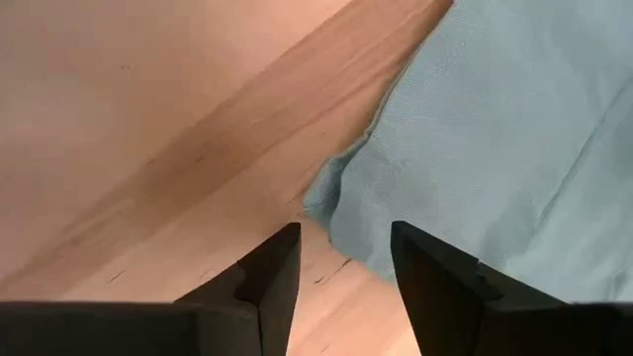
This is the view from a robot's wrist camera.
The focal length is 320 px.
The arm's lateral step to align the jaws with the light blue napkin at (x=489, y=159) is 2.4 inches to the right.
Projected onto the approach axis, the distance from the fingertips to the light blue napkin at (x=489, y=159) comes to 1.3 inches.
Relative to where the jaws point in the wrist view, the light blue napkin at (x=489, y=159) is 0.7 inches up.
